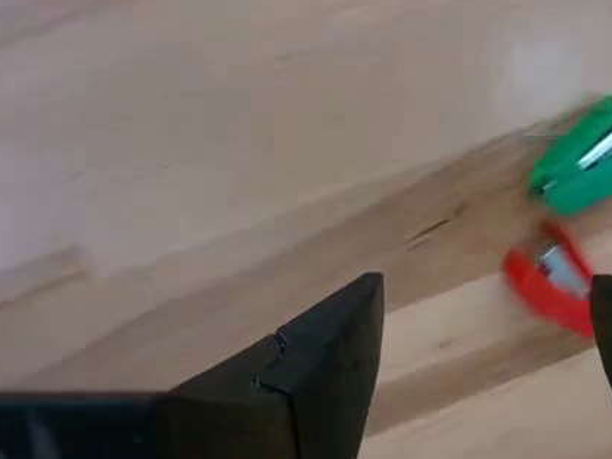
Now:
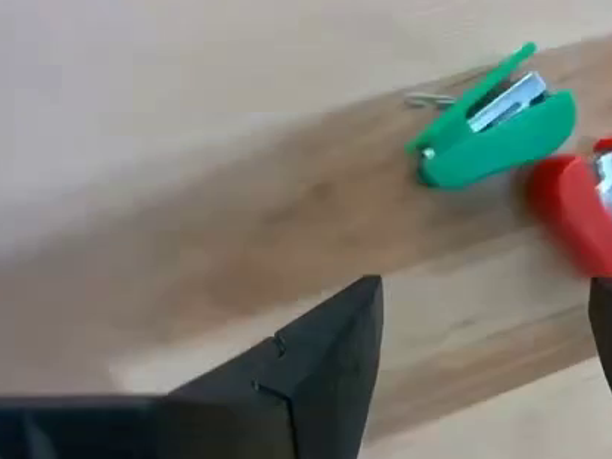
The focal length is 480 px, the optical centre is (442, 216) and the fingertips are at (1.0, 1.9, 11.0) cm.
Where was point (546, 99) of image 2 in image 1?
out of view
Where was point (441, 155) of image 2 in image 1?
[557, 189]
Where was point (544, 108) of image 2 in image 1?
out of view
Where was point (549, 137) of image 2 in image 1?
out of view
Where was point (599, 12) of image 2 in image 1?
out of view
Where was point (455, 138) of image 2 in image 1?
[569, 175]
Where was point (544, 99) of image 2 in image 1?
out of view
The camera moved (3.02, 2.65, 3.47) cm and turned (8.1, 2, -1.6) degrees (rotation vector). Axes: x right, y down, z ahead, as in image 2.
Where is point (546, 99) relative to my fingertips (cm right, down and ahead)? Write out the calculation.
Match in image 1: out of view, so can't triangulate
Depth by eye ≈ 11.2 cm
Right of the camera = (x − centre x) × depth ÷ focal length = (546 − 442) × 11.2 ÷ 480 = 2.4 cm
Down from the camera = (y − centre y) × depth ÷ focal length = (99 − 216) × 11.2 ÷ 480 = -2.7 cm
Offset = (right, down, depth) − fingertips = (2.4, -2.7, 11.2) − (1.0, 1.9, 11.0) = (1.4, -4.6, 0.2) cm
Between the fingers? no
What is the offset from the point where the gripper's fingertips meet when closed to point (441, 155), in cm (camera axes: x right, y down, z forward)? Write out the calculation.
Match in image 1: (557, 189)
Lens distortion: small
Corrected for the turn = (557, 189) rotated by (-8.1, -2, 1.6) degrees = (539, 260)
Disparity in y = 260 − 155 = 105 px
Pixels from centre = 260 − 216 = 44 px
Depth = (focal length × move down − pixels from centre × move ahead) ÷ disparity = (480 × 2.65 − 44 × 3.47) ÷ 105 = (1272 − 152.68) ÷ 105 = 1119.32 ÷ 105 = 10.7 cm
Right of the camera = (x − centre x) × depth ÷ focal length = (441 − 442) × 10.7 ÷ 480 = 0.0 cm
Down from the camera = (y − centre y) × depth ÷ focal length = (155 − 216) × 10.7 ÷ 480 = -1.4 cm
Offset = (right, down, depth) − fingertips = (0.0, -1.4, 10.7) − (1.0, 1.9, 11.0) = (-1.0, -3.3, -0.3) cm
Between the fingers? no
